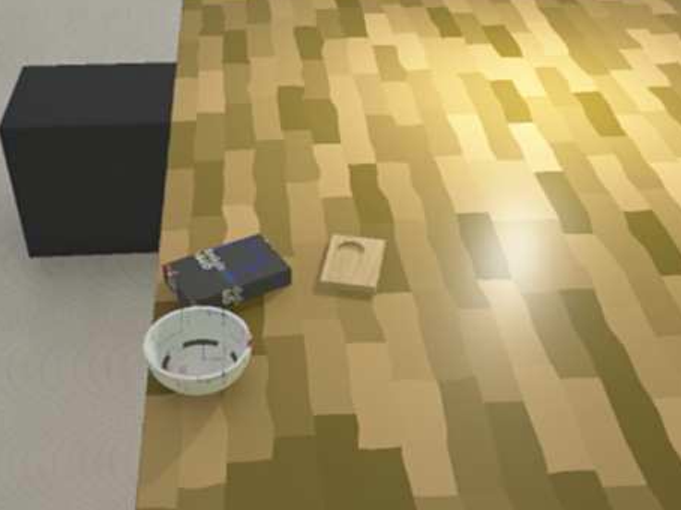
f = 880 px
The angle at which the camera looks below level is 37°.
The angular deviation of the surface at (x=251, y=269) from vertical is 90°.
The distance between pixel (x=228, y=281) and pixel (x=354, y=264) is 6in.
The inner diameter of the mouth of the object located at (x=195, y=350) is 4in.
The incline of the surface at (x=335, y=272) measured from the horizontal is 0°.
